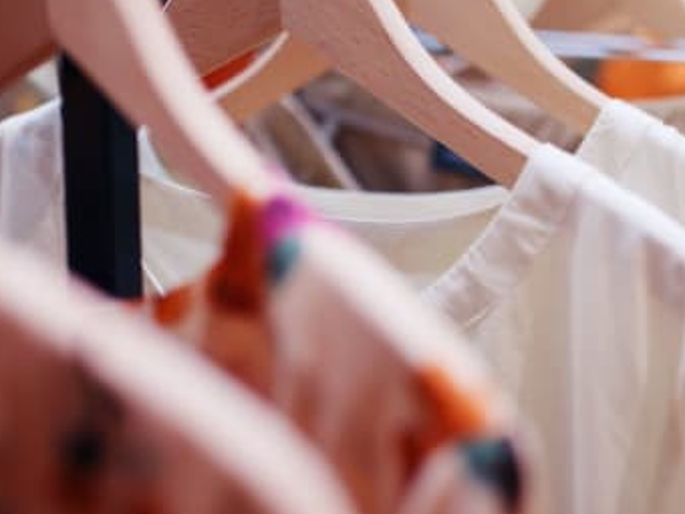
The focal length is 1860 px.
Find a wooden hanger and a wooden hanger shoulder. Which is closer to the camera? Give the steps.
Wooden hanger: at (444, 15), depth ≈ 113.1 cm
Wooden hanger shoulder: at (333, 29), depth ≈ 100.5 cm
Compare the depths: 100.5 < 113.1
Answer: wooden hanger shoulder
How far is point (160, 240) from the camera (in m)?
1.214
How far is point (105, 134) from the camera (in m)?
0.912
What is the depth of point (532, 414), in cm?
104.7
